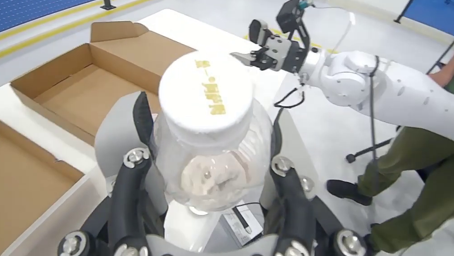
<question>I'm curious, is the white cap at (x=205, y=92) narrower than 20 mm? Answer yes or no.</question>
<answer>no</answer>
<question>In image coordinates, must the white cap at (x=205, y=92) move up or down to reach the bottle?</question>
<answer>down</answer>
